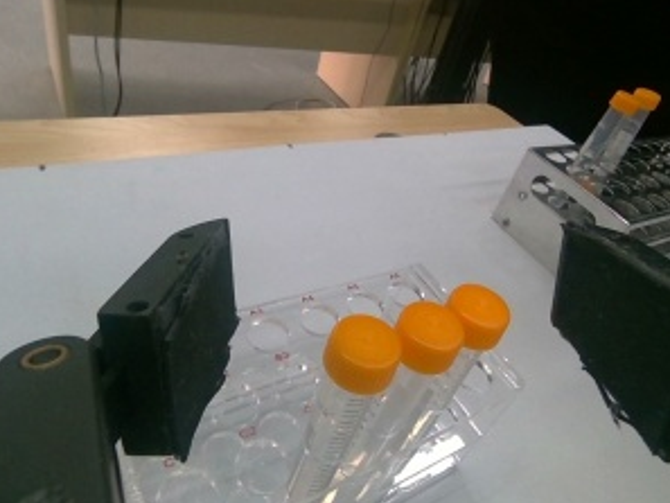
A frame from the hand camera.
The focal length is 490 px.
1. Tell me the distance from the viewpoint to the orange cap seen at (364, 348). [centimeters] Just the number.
13.5
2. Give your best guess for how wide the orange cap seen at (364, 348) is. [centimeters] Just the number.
1.9
